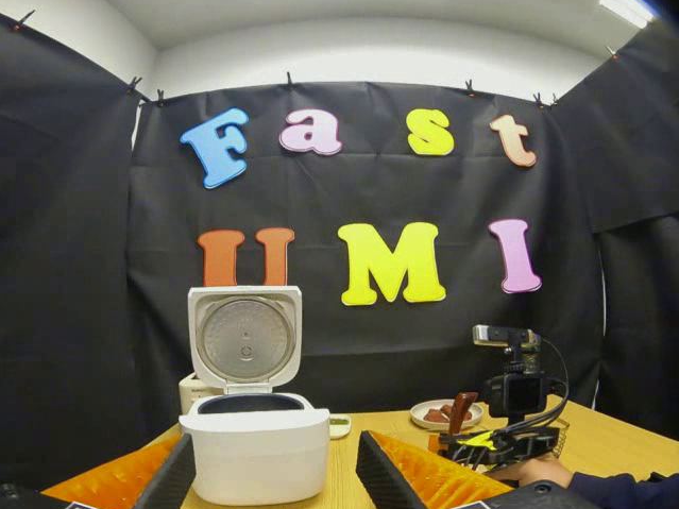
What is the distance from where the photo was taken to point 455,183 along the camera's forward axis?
1.216m

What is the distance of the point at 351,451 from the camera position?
63.7cm

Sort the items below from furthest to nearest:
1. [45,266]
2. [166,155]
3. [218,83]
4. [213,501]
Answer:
1. [218,83]
2. [166,155]
3. [45,266]
4. [213,501]

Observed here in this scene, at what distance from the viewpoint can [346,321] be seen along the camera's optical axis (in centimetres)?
108.1

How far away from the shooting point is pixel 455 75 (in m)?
1.359

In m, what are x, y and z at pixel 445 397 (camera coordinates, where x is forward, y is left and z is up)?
(1.043, -0.388, -0.546)

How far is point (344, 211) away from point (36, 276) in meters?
1.013

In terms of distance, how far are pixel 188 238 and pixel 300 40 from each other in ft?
4.515

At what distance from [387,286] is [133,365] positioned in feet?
3.026

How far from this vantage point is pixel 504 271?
113.4 centimetres

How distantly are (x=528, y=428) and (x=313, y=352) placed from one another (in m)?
0.785

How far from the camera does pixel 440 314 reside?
1112 millimetres

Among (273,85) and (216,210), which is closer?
(216,210)

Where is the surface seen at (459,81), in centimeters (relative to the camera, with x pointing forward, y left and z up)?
(134.8, -59.8, 93.8)

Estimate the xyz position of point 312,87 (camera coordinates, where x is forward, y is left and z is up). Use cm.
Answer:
(129.2, 8.3, 81.4)

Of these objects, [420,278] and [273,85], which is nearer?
[420,278]

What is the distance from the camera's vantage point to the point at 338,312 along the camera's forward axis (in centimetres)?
108.6

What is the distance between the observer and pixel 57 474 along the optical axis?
502mm

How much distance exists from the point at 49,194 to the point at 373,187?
42.37 inches

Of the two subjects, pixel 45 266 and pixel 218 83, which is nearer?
pixel 45 266

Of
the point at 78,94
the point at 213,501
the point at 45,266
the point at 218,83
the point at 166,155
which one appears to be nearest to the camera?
the point at 213,501

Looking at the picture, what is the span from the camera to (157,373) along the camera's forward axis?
38.20 inches

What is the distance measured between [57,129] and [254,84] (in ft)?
2.875
